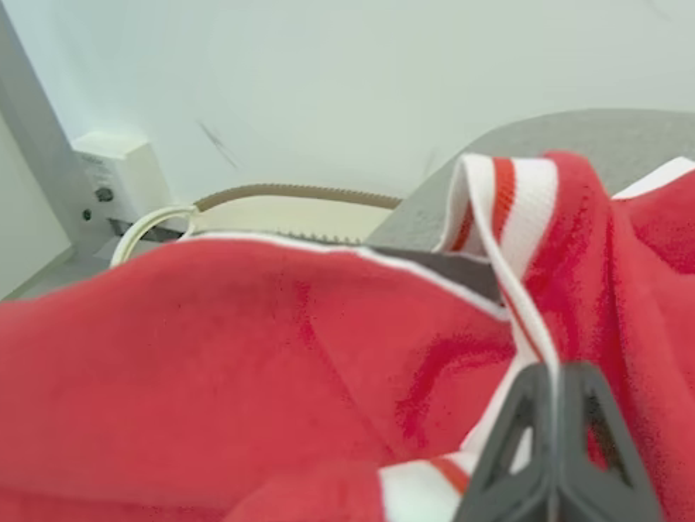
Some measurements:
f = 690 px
> Checking: how far is the spot at pixel (537, 136) from my camera right now?
Depth: 316 mm.
> How far is the spot at pixel (577, 38) from me, looking through this camera?
Close to 496 mm.
> Please estimate how far the spot at pixel (7, 217) lies from the spot at pixel (202, 143).
Close to 184 mm.
> Estimate how far from the lens the spot at pixel (585, 55) is.
The depth is 499 mm.
